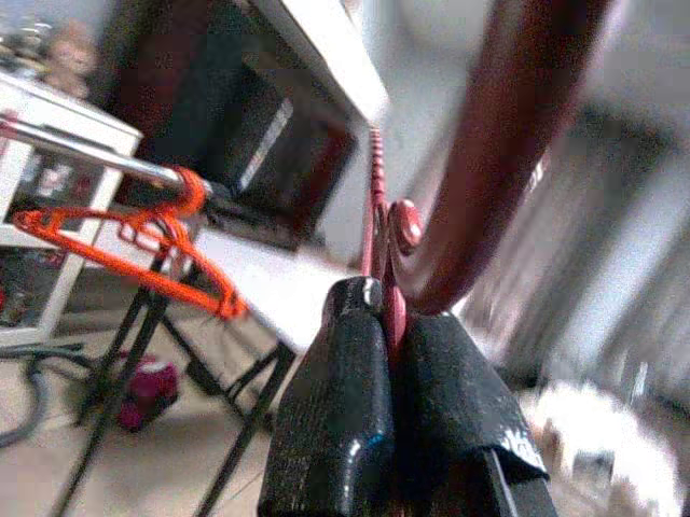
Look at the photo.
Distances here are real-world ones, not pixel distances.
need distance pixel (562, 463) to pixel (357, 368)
approximately 103 centimetres
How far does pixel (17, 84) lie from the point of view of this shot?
approximately 95 centimetres
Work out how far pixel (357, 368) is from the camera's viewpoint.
approximately 6 centimetres
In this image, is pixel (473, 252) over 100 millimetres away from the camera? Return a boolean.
false
